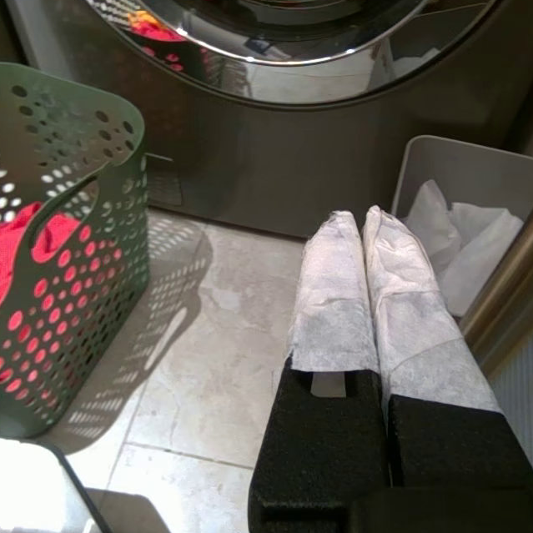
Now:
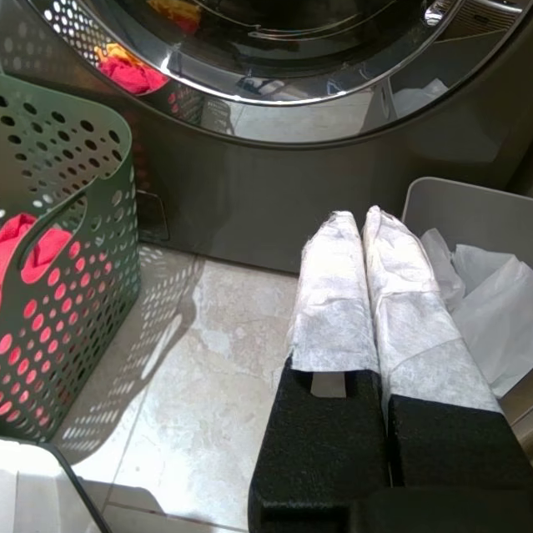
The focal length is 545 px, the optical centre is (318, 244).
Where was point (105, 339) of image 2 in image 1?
[112, 320]
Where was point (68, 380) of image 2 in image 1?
[77, 355]
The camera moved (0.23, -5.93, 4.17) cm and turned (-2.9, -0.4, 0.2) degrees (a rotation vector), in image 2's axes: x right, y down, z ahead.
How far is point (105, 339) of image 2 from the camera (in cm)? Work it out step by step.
Match in image 1: (112, 320)
Lens distortion: small
With the camera's turn undone = (112, 320) rotated by (2.9, 0.4, -0.2) degrees = (118, 293)
Shift in y = 293 − 339 = -46 px
Pixels from centre = 293 − 244 = 49 px
Depth = (focal length × move down − pixels from centre × move ahead) ÷ shift = (545 × (-5.93) − 49 × 4.17) ÷ (-46) = (-3231.85 − 204.33) ÷ (-46) = -3436.18 ÷ (-46) = 74.7 cm
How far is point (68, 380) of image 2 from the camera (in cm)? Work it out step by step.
Match in image 1: (77, 355)
Lens distortion: small
With the camera's turn undone = (77, 355) rotated by (2.9, 0.4, -0.2) degrees = (84, 327)
Shift in y = 327 − 380 = -53 px
Pixels from centre = 327 − 244 = 83 px
Depth = (focal length × move down − pixels from centre × move ahead) ÷ shift = (545 × (-5.93) − 83 × 4.17) ÷ (-53) = (-3231.85 − 346.11) ÷ (-53) = -3577.96 ÷ (-53) = 67.5 cm
